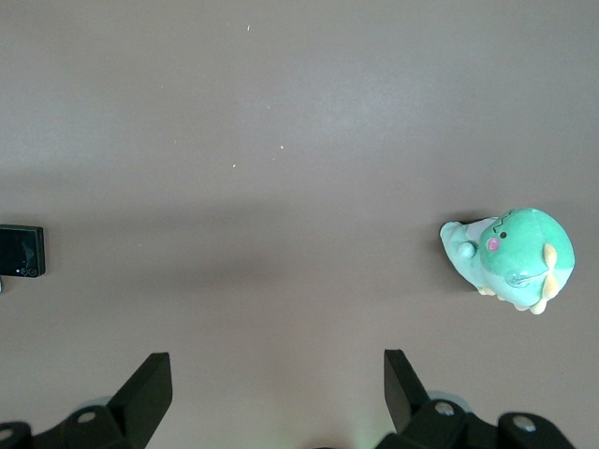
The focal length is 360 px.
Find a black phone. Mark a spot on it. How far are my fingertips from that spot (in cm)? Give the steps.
Where the fingertips would meet: at (277, 357), depth ≈ 16.4 cm
Black phone: at (21, 242), depth ≈ 58.1 cm
Forward = object depth − fingertip depth = 58.1 − 16.4 = 41.7 cm
Right of the fingertips ≈ -44.2 cm
Down from the fingertips ≈ -3.3 cm
Total distance = √(forward² + right² + down²) = √(41.7² + (-44.2)² + (-3.3)²) = 60.9 cm
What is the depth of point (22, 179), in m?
0.573
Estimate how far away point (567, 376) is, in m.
0.642
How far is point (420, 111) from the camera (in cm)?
55.3
